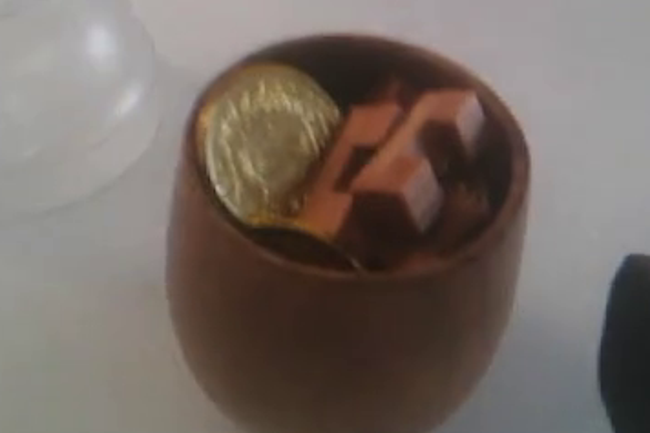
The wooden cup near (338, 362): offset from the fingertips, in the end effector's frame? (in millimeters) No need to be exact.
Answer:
right by 18 / down by 27 / forward by 34
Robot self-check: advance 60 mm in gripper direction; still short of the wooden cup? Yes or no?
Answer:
No.
